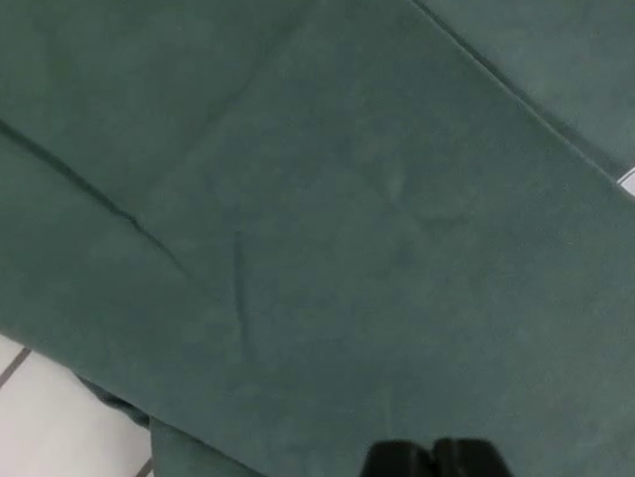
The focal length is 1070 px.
The range from the camera to pixel column 91, row 420 is 12.5 in.
The real-world distance between pixel column 470, row 347 and pixel column 59, row 55 is approximately 5.8 in.
distance from pixel column 125, row 195 to pixel column 38, row 213 is roughly 1.0 in
